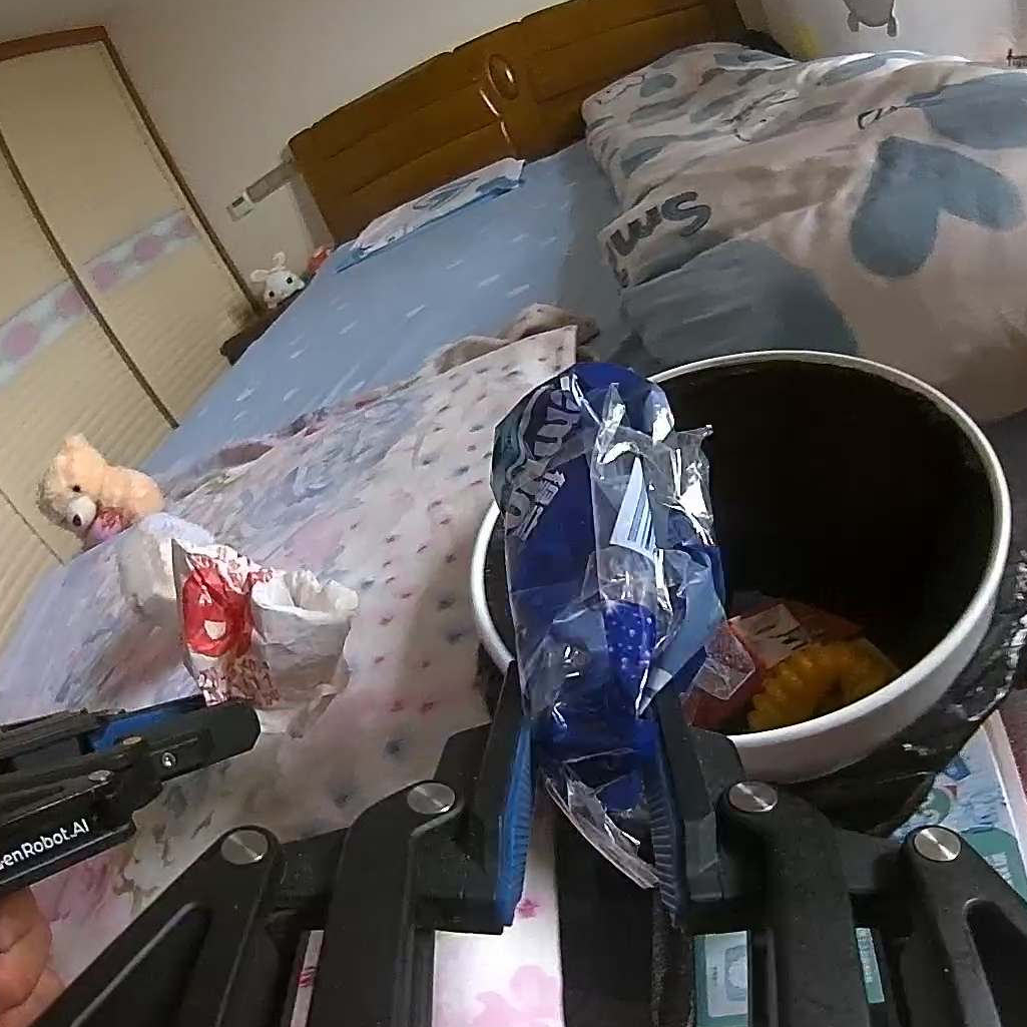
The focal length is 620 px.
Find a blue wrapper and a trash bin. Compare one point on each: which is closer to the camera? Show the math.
Blue wrapper: at (616, 586), depth ≈ 10.8 cm
Trash bin: at (856, 487), depth ≈ 27.2 cm
Comparison: 10.8 < 27.2
Closer: blue wrapper
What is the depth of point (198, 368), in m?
2.096
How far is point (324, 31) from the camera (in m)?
1.686
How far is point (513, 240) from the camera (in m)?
1.137
